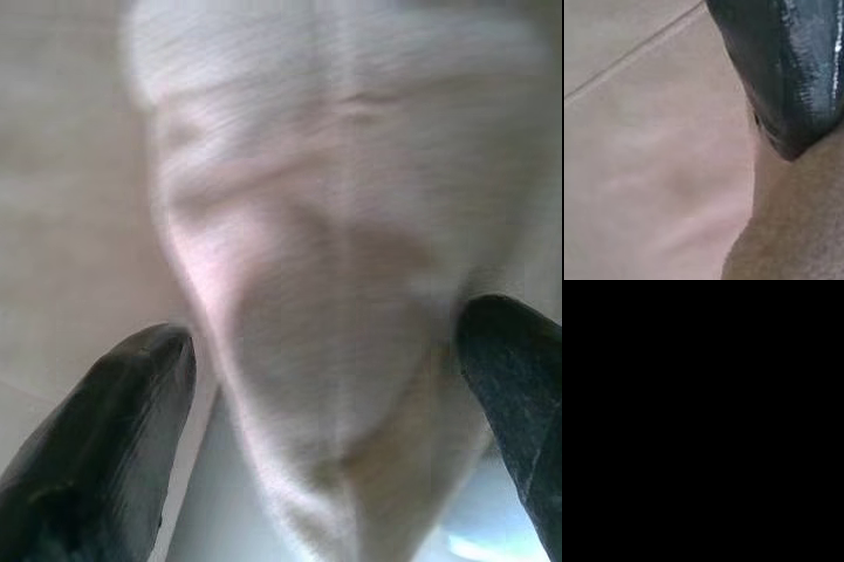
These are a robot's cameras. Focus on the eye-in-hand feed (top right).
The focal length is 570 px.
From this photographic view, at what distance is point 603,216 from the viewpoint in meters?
0.582

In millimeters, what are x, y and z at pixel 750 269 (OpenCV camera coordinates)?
(6, 17, 72)

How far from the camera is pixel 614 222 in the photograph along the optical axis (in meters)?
0.581

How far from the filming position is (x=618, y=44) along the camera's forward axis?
16.62 inches

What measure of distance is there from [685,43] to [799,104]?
1.083 ft

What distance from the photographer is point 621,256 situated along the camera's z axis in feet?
2.047

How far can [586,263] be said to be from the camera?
2.269 feet

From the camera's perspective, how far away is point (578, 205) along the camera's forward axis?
23.21 inches

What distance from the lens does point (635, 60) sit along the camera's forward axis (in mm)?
425

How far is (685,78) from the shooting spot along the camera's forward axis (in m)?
0.415

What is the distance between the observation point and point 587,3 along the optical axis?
411 mm

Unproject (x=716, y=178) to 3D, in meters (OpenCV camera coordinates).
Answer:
(0.011, 0.031, 0.466)

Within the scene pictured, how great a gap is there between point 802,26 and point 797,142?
2.4 centimetres

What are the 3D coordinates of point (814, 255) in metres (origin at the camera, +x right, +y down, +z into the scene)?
(0.014, 0.015, 0.072)
